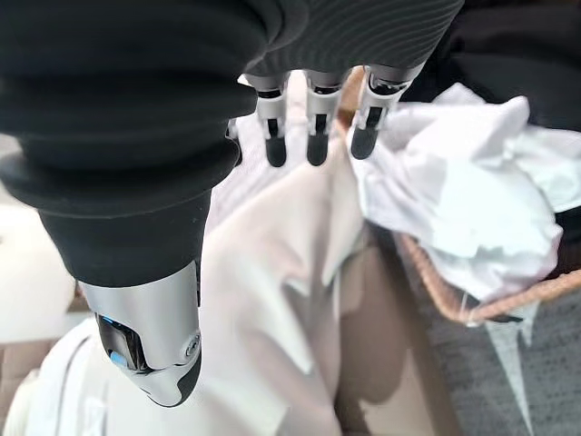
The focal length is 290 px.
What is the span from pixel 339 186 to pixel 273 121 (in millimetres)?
313

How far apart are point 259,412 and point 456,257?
0.952 ft

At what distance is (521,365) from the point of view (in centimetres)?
45.5

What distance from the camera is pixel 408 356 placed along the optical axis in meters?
0.358

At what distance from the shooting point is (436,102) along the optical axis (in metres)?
0.392

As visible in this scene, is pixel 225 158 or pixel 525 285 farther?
pixel 525 285

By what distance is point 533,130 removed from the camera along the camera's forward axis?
299mm

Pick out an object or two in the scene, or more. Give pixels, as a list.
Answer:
- basket (436, 281)

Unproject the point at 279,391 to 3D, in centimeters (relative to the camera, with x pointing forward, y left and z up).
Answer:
(33.1, 0.1, -18.8)

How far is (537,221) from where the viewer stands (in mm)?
300

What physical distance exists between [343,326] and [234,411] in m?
0.171

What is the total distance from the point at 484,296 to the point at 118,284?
36.6cm

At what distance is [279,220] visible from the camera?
0.417m

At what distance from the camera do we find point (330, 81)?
130 millimetres

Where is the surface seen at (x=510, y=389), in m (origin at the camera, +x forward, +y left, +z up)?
(0.455, -0.369, -0.256)

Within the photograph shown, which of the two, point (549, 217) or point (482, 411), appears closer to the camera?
point (549, 217)

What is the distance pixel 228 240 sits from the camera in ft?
1.357

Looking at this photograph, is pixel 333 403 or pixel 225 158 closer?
pixel 225 158
